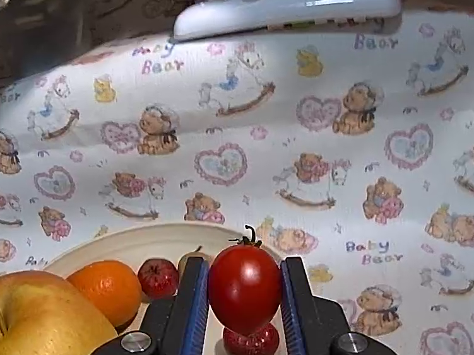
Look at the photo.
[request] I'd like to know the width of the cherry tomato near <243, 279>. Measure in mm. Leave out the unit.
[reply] 25
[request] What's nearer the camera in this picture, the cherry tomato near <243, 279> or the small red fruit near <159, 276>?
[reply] cherry tomato
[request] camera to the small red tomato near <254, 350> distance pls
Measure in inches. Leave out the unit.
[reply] 6.7
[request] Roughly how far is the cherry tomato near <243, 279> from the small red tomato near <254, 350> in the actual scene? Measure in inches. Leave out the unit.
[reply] 3.1
